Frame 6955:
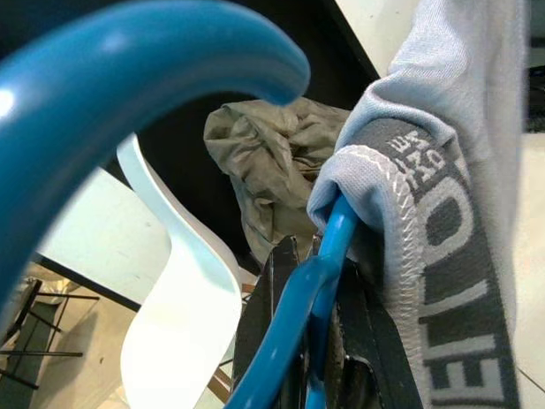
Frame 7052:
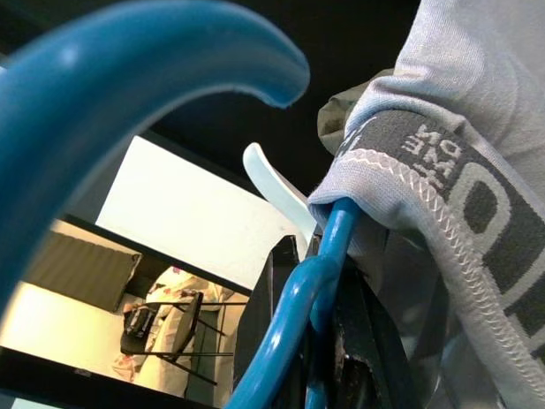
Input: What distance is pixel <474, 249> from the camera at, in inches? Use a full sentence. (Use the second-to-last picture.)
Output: The distance from the camera to pixel <474, 249> is 3.6 inches.
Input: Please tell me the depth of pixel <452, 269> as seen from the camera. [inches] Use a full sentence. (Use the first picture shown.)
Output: The depth of pixel <452, 269> is 3.5 inches.
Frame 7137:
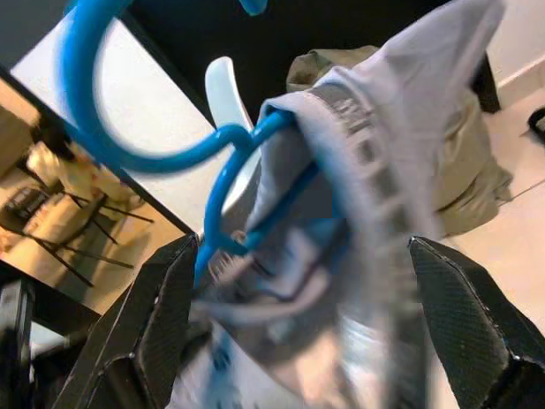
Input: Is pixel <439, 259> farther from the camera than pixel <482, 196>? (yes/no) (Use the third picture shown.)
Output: No
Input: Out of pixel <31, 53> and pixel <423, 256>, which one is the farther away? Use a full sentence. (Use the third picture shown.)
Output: Comparing how far pixel <31, 53> and pixel <423, 256> are from the camera, the farther is pixel <31, 53>.
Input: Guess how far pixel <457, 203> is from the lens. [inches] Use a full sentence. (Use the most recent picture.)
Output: The camera is separated from pixel <457, 203> by 36.6 inches.
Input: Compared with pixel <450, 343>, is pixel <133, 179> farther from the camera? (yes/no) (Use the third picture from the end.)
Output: Yes
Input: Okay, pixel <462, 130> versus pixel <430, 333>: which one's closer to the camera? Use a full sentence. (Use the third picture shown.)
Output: Of pixel <462, 130> and pixel <430, 333>, the one in front from the camera's view is pixel <430, 333>.
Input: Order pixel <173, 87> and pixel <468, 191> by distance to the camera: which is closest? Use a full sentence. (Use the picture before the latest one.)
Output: For pixel <173, 87> versus pixel <468, 191>, closer to the camera is pixel <173, 87>.
